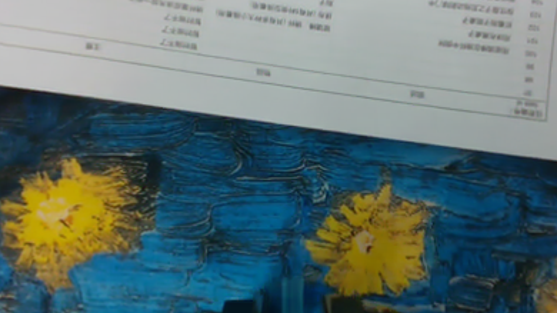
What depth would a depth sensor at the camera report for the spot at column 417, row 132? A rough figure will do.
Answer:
25 cm.
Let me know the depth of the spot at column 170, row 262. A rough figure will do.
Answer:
27 cm.
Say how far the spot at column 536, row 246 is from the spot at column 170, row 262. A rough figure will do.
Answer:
15 cm.
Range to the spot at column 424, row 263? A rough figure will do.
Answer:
26 cm.
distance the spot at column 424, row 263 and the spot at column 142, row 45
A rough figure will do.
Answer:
14 cm.
